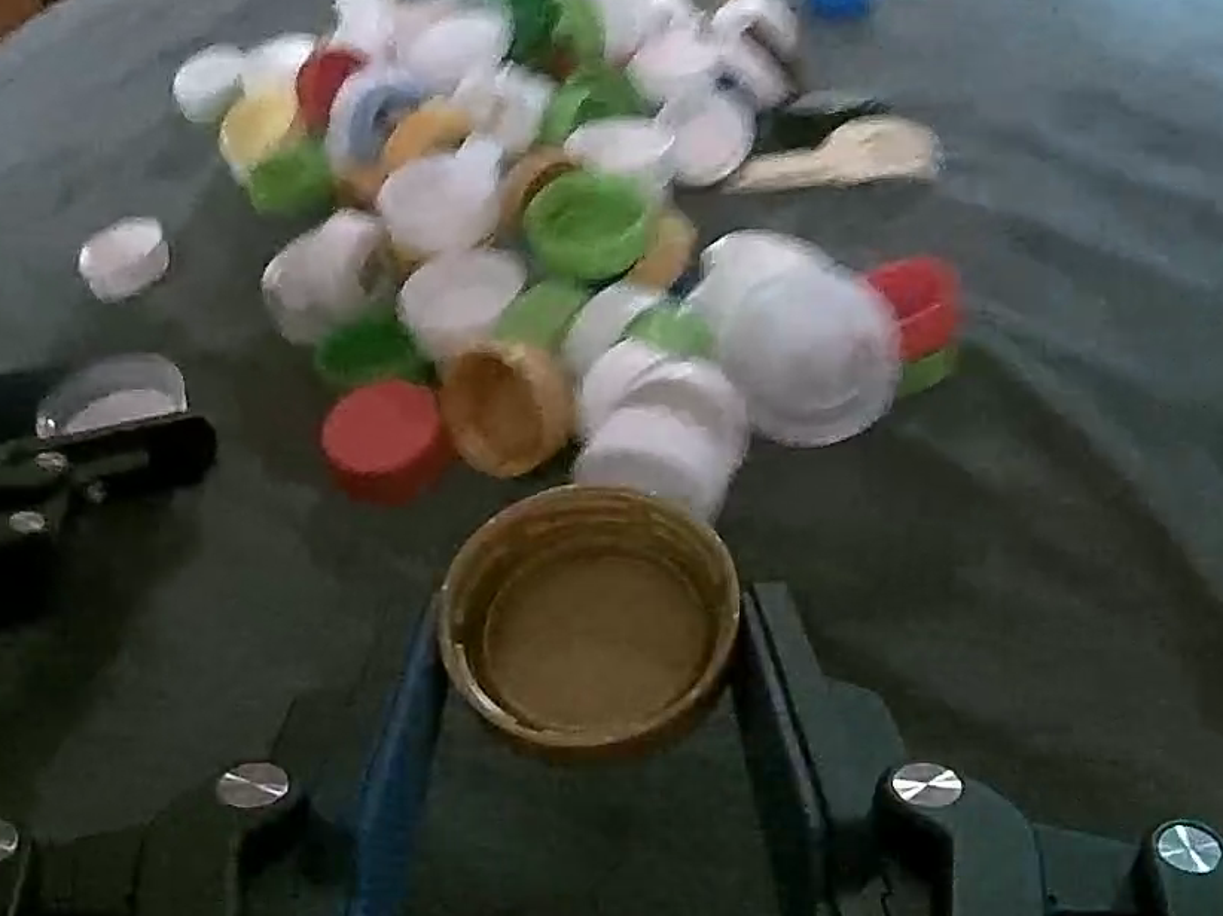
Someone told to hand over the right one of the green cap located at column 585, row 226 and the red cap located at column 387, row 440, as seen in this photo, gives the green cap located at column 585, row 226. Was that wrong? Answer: no
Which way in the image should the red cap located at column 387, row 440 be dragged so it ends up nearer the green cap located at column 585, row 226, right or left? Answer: right
